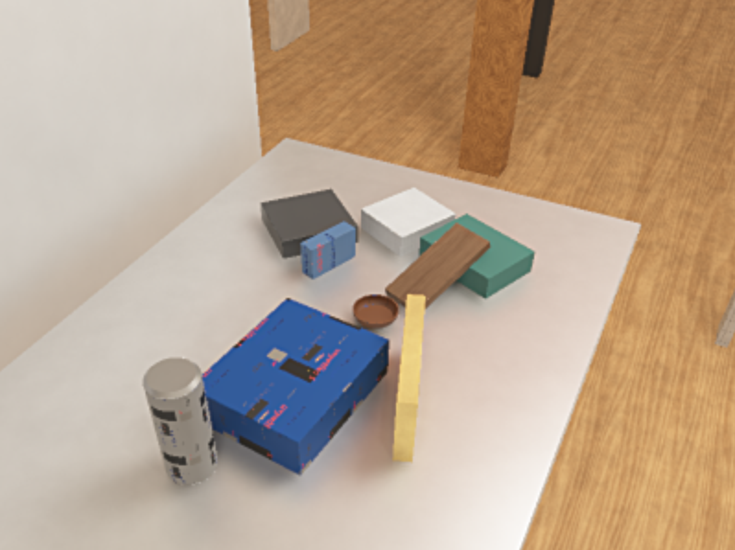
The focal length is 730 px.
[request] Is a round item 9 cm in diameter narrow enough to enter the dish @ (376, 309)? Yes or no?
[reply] No.
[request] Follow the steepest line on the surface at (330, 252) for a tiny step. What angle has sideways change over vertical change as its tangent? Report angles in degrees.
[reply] 1°.
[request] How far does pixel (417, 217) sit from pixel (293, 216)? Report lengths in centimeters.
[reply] 18 cm.
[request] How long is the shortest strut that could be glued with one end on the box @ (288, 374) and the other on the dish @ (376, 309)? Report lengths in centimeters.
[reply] 5 cm.
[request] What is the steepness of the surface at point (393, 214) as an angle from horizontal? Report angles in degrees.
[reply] 0°.
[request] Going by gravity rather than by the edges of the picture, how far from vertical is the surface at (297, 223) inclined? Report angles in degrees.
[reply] 90°.
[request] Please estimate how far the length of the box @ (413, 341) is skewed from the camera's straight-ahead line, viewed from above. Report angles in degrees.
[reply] 5°.
